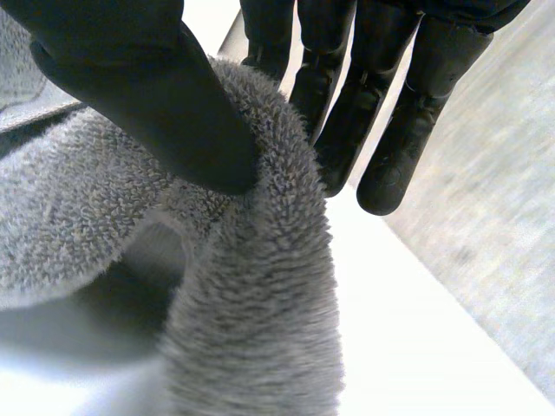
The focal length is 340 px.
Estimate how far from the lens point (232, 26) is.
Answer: 899 millimeters
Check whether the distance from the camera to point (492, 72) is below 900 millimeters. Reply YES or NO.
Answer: YES
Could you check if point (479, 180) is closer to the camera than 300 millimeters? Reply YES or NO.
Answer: NO
